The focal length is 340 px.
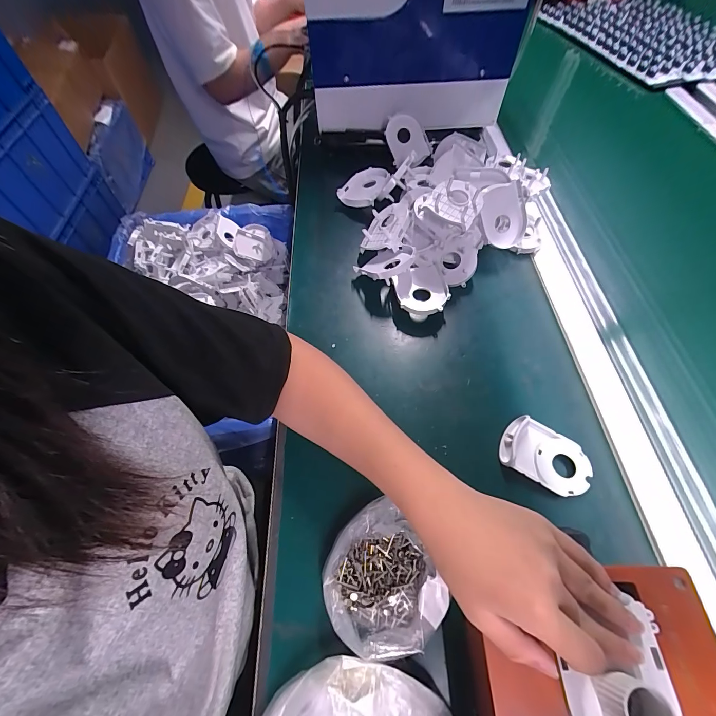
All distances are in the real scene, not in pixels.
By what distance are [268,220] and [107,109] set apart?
120.1 centimetres

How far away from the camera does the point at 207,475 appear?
0.819ft

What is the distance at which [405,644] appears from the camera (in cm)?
25.2

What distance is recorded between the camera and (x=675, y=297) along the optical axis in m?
1.187

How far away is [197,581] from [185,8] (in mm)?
920

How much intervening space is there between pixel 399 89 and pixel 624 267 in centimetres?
122.9

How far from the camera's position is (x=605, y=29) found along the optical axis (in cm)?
74.6

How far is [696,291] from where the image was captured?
1158 millimetres

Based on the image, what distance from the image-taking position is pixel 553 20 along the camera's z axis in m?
0.795

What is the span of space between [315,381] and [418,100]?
50.7 cm

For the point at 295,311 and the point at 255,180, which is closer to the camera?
the point at 295,311

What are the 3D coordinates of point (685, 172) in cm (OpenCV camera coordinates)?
(86.9, -49.1, 89.1)

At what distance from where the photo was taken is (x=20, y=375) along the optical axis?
0.154 m

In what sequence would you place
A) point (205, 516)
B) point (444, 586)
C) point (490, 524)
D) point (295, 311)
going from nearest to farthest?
point (490, 524) < point (205, 516) < point (444, 586) < point (295, 311)

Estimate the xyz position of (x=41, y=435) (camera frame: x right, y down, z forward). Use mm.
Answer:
(-150, 37, 159)

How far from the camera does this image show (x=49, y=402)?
0.165 metres

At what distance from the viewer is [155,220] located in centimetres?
65.9

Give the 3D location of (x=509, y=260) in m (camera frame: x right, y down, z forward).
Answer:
(0.217, -0.140, 0.480)

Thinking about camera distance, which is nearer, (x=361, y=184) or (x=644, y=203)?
(x=361, y=184)

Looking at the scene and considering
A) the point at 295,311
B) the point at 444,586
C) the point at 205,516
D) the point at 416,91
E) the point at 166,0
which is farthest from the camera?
the point at 166,0

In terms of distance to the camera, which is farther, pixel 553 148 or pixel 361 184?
pixel 553 148

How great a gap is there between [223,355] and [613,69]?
3.422ft

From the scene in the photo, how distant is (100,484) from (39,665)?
81 millimetres
